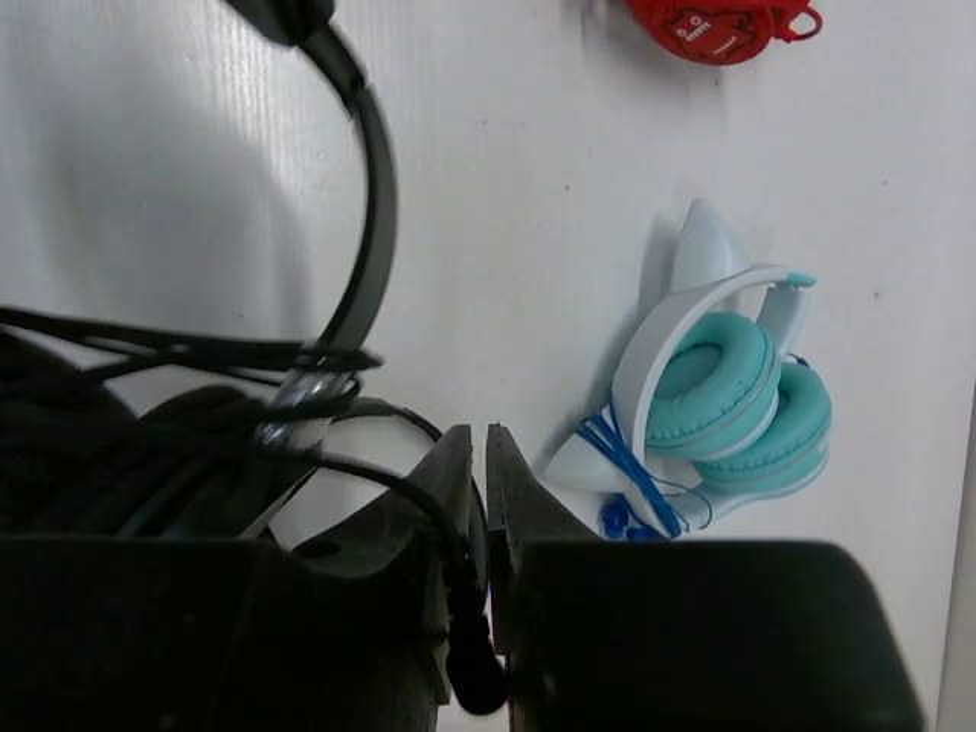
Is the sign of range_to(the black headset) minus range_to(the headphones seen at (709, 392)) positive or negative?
negative
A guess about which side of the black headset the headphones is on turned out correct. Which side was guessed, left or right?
right
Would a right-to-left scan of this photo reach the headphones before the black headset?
yes
